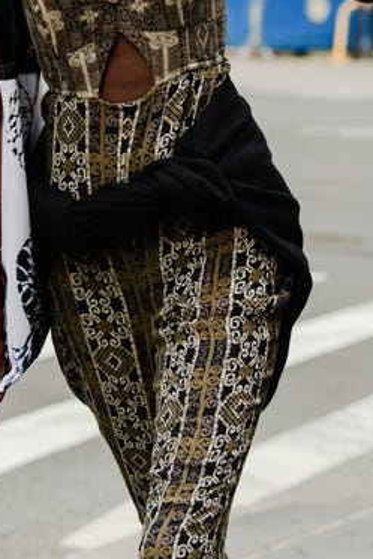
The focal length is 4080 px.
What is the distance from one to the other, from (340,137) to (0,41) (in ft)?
95.8

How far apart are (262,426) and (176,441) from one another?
8845mm

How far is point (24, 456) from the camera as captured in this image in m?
14.4

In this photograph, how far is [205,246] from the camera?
22.3 ft

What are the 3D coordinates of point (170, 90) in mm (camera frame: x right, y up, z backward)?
(-27, 313, -6778)

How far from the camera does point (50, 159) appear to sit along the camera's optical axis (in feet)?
22.9

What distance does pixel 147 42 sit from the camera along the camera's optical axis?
673 cm

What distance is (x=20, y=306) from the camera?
275 inches

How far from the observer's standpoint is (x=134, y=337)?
6.97m

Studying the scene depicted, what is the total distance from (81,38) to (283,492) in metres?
6.92

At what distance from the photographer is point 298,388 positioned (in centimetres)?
1654

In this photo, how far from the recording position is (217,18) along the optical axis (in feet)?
22.8

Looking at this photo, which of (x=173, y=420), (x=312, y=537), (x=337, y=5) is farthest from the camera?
(x=337, y=5)

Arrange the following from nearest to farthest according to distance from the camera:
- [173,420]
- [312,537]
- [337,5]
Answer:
[173,420] → [312,537] → [337,5]

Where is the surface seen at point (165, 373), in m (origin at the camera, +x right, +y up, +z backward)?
(-0.03, -0.16, -6.79)

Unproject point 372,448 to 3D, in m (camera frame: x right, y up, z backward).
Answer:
(0.67, -0.61, -14.69)

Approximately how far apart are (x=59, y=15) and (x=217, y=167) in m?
0.36

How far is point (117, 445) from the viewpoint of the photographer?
718 cm

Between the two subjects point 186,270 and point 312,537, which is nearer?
point 186,270

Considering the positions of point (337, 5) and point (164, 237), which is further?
point (337, 5)

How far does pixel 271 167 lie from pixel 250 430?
47 cm

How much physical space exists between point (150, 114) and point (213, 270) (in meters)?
0.28

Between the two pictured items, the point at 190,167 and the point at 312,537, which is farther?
the point at 312,537
